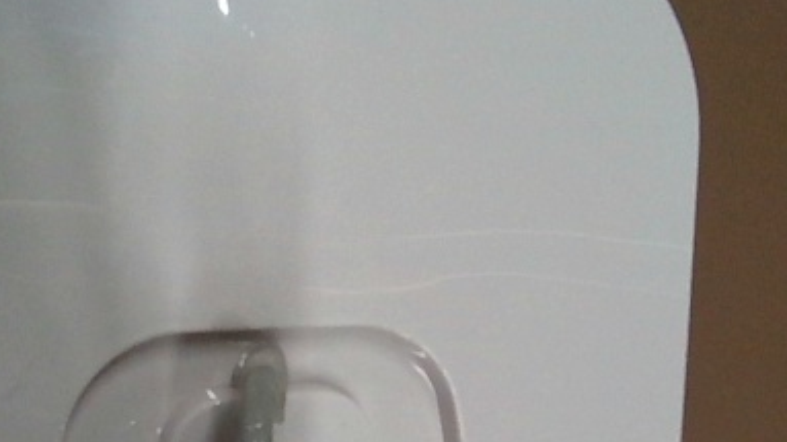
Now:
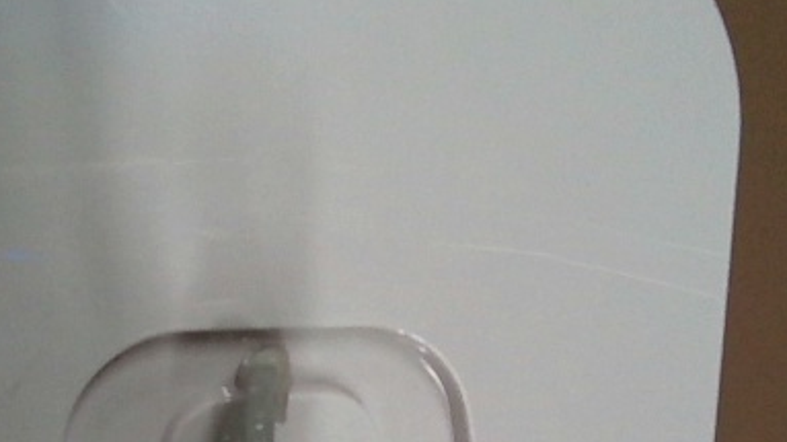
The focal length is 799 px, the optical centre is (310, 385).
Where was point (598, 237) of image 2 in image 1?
[548, 234]
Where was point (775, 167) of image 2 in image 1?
[734, 166]
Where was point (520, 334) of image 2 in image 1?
[476, 328]
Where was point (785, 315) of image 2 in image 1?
[752, 310]
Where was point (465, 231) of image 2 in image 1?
[417, 231]
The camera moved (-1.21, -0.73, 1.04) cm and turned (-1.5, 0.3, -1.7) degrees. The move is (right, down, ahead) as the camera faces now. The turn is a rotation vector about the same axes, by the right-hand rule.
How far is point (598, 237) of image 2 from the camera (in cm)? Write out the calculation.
In image 1: (548, 234)
Lens distortion: small
With the camera's turn undone = (548, 234) rotated by (1.5, -0.3, 1.7) degrees = (549, 220)
Parallax in x = 549 - 598 = -49 px
Pixels from centre = 549 - 310 = 239 px
Depth = (focal length × move right - pixels from centre × move ahead) / parallax = (799 × (-1.21) - 239 × 1.04) / (-49) = (-966.79 - 248.56) / (-49) = -1215.35 / (-49) = 24.8 cm
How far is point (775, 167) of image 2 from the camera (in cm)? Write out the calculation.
In image 1: (734, 166)
Lens distortion: small
With the camera's turn undone = (734, 166) rotated by (1.5, -0.3, 1.7) degrees = (738, 157)
Parallax in x = 738 - 775 = -37 px
Pixels from centre = 738 - 310 = 428 px
Depth = (focal length × move right - pixels from centre × move ahead) / parallax = (799 × (-1.21) - 428 × 1.04) / (-37) = (-966.79 - 445.12) / (-37) = -1411.91 / (-37) = 38.2 cm
